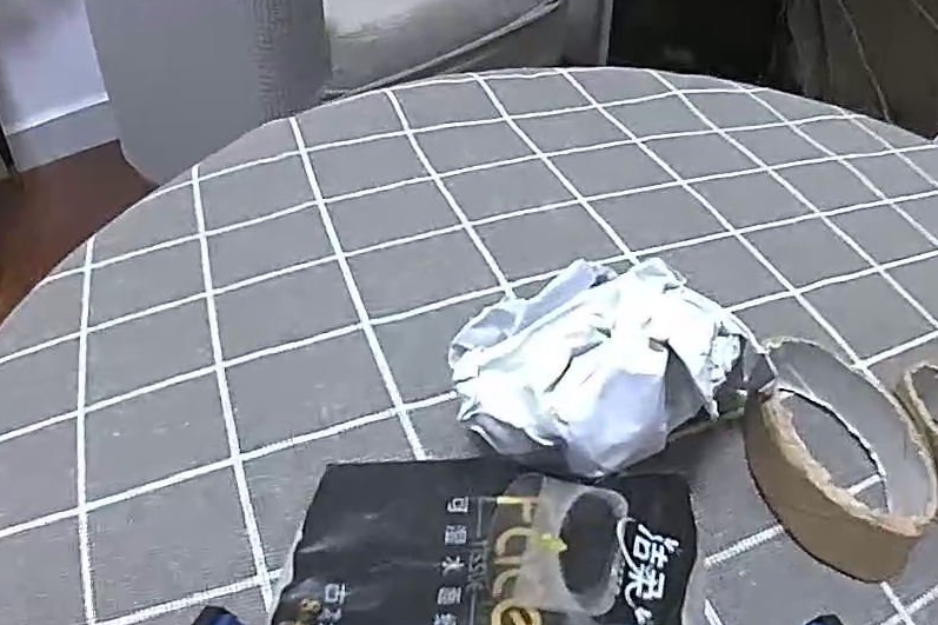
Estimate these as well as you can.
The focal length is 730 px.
the trash at (576, 379) width (real)	5.5cm
viewer distance to the trash at (576, 379)	12.9cm
the grey armchair at (215, 18) camera depth	65.6cm
